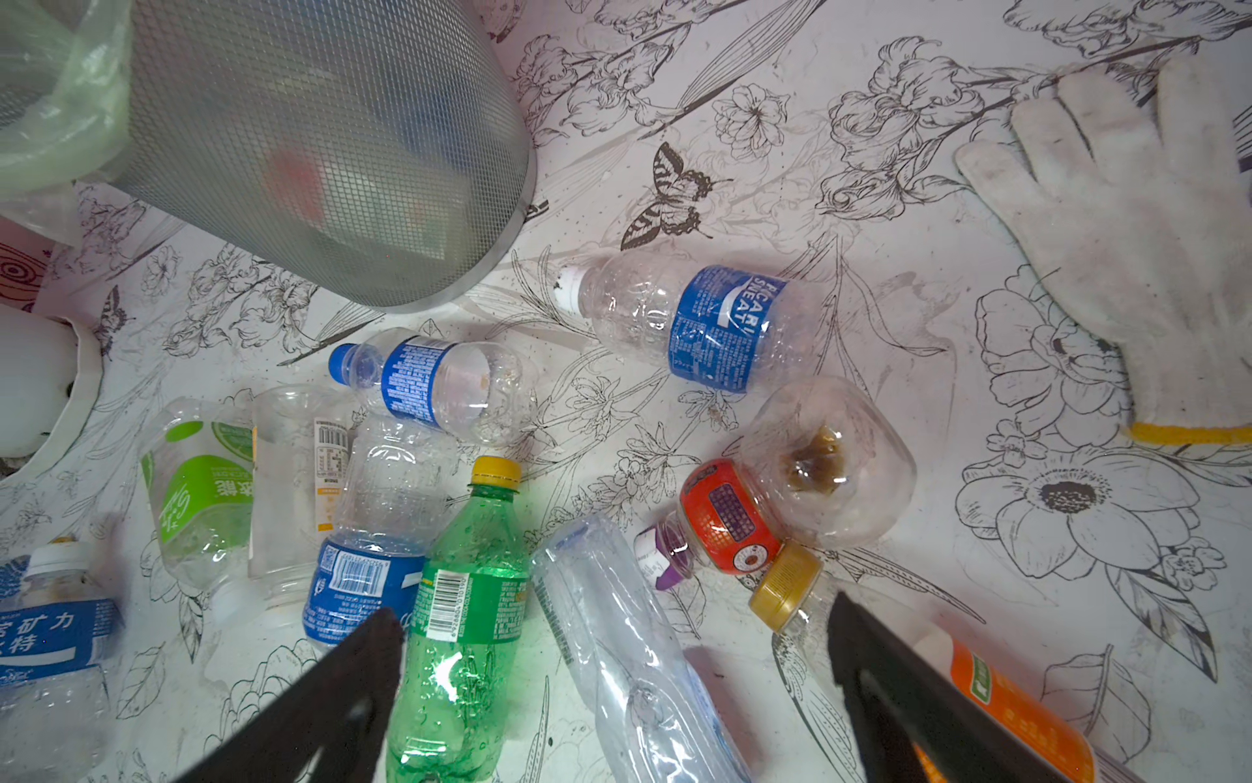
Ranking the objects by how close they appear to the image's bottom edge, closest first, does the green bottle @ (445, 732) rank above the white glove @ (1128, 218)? yes
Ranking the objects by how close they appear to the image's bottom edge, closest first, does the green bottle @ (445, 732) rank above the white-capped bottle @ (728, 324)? yes
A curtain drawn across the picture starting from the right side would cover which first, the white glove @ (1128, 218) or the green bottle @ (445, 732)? the white glove
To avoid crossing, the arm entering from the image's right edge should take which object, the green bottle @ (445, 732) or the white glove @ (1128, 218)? the white glove
